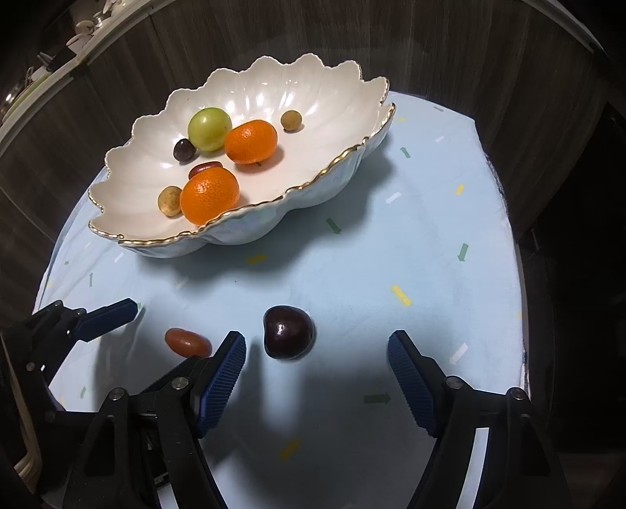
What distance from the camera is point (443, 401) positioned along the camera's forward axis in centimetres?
6.5

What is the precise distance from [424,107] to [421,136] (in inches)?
2.99

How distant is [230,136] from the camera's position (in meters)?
0.18

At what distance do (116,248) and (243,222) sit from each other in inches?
7.58

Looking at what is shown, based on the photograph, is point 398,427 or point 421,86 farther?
point 421,86

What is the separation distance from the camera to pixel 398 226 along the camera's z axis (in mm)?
162

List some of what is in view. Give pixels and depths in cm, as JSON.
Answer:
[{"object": "dark cherry", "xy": [288, 332], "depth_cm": 11.9}]

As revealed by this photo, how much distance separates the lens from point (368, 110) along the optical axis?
0.541ft

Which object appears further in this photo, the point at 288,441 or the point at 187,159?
the point at 187,159

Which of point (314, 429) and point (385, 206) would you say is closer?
point (314, 429)

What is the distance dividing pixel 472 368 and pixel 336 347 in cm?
8.3

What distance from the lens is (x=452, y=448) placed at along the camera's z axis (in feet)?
0.14

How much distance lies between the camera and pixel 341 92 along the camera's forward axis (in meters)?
0.20

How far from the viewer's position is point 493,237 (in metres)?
0.14

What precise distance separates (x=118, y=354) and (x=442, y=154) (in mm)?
340

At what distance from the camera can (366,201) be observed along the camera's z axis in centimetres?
17.6

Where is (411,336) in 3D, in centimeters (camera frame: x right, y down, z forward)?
(5.5, 3.8, 12.8)

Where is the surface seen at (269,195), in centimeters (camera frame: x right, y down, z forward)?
(-3.7, -5.9, 18.3)
